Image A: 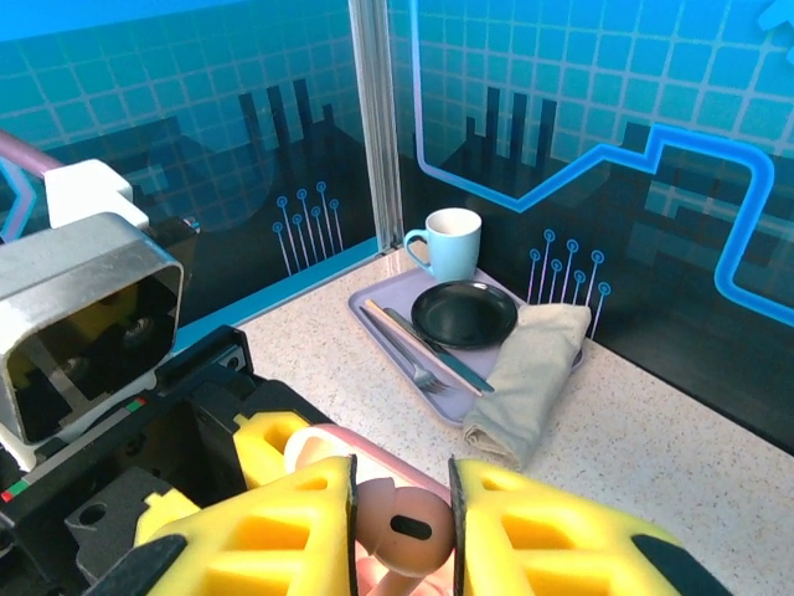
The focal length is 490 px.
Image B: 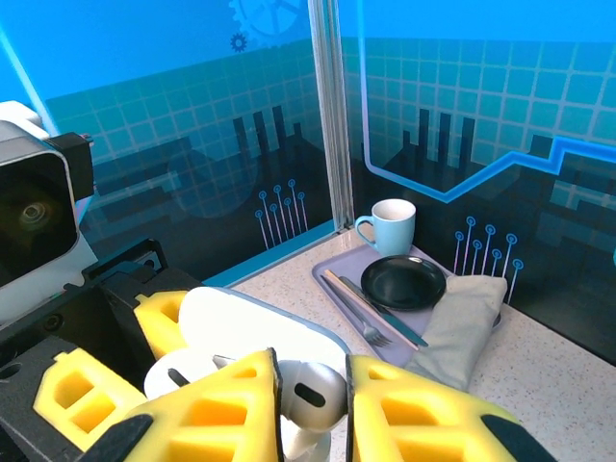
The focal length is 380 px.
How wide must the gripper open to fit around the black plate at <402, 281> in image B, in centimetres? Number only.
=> 14.7
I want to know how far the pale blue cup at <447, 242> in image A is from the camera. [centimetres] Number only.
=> 71.5
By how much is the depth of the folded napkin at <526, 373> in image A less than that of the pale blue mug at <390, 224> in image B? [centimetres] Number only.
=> 11.7
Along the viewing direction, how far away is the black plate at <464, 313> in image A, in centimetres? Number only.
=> 70.9
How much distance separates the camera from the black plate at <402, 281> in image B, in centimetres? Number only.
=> 69.9
